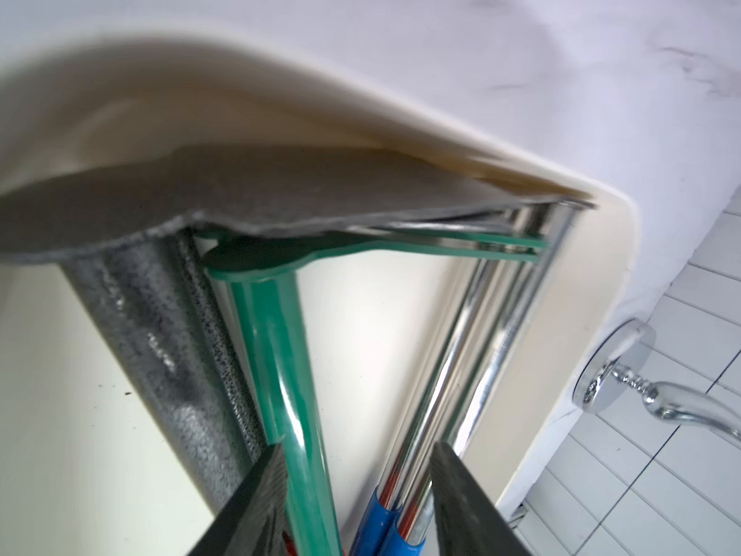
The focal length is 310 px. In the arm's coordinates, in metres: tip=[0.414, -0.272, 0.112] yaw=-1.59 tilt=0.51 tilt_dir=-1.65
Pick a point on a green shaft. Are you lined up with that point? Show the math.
Green shaft: pixel (298, 418)
Spot straight below the gripper: (300, 375)
Error right in the picture ≈ -0.004 m
Error up in the picture ≈ -0.018 m
Picture right, in the arm's axes = (cos(yaw), sin(yaw)) = (cos(-1.59), sin(-1.59)) = (-0.019, -1.000)
Picture up, in the arm's axes = (-sin(yaw), cos(yaw)) = (1.000, -0.019)
Move = error right × picture right + error up × picture up = -0.004 × (-0.019, -1.000) + (-0.018) × (1.000, -0.019) = (-0.018, 0.004) m
Goal = tip + move = (0.414, -0.272) + (-0.018, 0.004) = (0.396, -0.268) m
Length of the move = √((-0.018)² + 0.004²) = 0.018 m
Lined up (within 0.02 m)? 0.018 < 0.02, so yes
